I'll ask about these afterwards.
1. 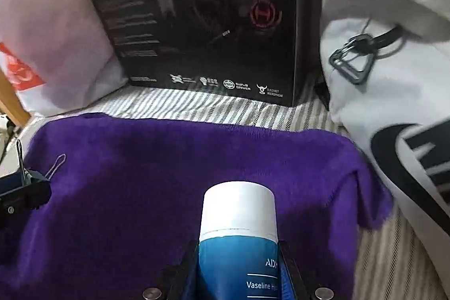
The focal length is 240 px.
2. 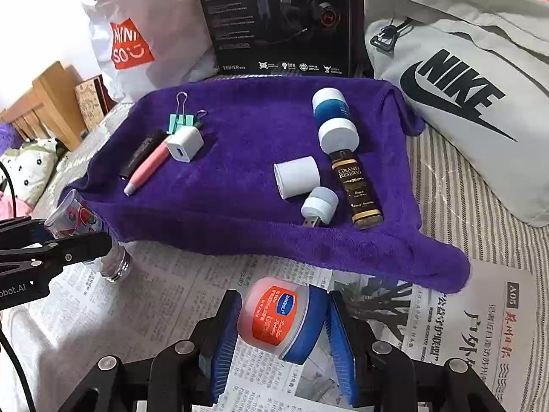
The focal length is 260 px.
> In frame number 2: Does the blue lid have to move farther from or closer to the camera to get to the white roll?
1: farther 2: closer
1
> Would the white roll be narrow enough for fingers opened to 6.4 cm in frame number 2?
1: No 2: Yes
2
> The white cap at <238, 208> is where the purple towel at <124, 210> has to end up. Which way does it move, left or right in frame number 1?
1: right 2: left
1
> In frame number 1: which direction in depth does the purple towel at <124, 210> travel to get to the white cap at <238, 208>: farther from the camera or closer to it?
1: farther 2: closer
2
